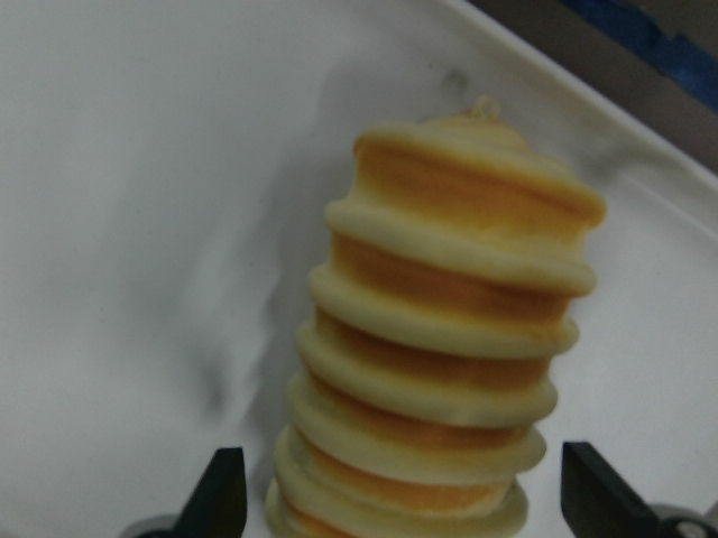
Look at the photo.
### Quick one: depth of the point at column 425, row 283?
about 0.103 meters

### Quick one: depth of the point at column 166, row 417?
about 0.160 meters

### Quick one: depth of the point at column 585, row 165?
about 0.132 meters

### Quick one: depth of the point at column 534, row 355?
about 0.106 meters

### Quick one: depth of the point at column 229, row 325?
about 0.150 meters

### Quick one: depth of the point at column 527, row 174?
about 0.101 meters

